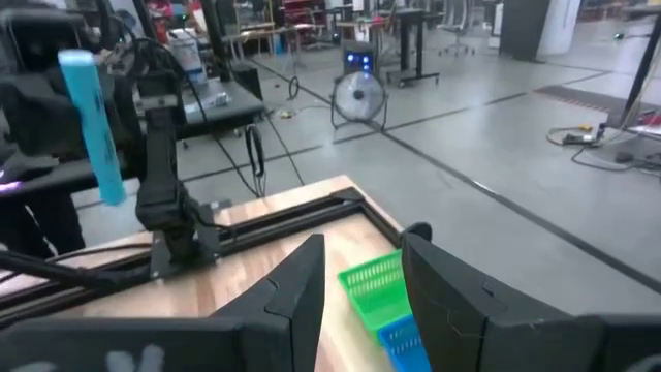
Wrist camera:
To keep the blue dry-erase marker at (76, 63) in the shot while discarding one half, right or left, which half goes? right
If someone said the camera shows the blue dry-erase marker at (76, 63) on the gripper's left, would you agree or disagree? agree
